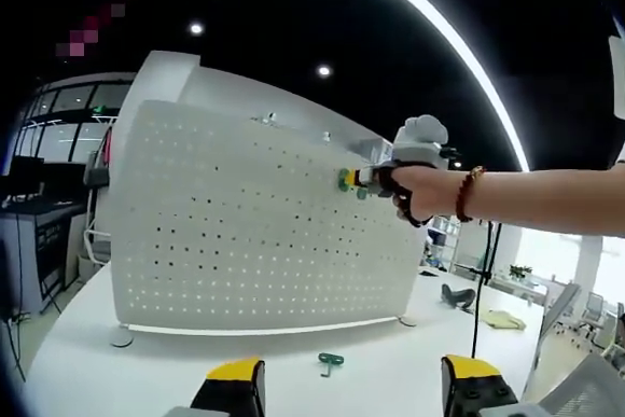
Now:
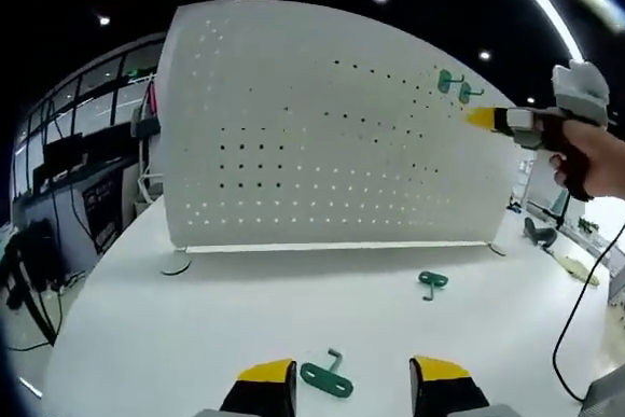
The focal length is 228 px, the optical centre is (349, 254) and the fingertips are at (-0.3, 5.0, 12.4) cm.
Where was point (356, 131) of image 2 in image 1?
[264, 225]
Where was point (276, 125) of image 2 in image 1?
[202, 217]
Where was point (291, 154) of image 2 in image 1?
[213, 241]
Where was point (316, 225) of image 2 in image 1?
[233, 311]
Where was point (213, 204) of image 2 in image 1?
[152, 286]
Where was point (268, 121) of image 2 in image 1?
[196, 213]
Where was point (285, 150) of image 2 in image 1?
[208, 237]
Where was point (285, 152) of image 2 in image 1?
[208, 239]
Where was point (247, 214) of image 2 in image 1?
[178, 297]
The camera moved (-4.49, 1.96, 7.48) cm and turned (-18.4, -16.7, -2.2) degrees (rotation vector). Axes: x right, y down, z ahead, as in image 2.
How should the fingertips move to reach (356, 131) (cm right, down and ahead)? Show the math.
Same point in image 1: (264, 225)
Lens distortion: too large to triangulate
Estimated depth ~ 28.0 cm
Right of the camera ~ 0.9 cm
Down from the camera ~ -16.7 cm
Offset = (right, down, depth) - fingertips = (0.9, -16.7, 28.0) - (-0.3, 5.0, 12.4) = (1.2, -21.7, 15.6) cm
Would the fingertips close on that exact spot? no
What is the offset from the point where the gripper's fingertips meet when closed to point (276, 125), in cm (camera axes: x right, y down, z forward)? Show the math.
Same point in image 1: (202, 217)
Lens distortion: too large to triangulate
Estimated depth ~ 24.1 cm
Right of the camera ~ -9.1 cm
Down from the camera ~ -16.0 cm
Offset = (right, down, depth) - fingertips = (-9.1, -16.0, 24.1) - (-0.3, 5.0, 12.4) = (-8.8, -21.0, 11.7) cm
Would the fingertips close on that exact spot? no
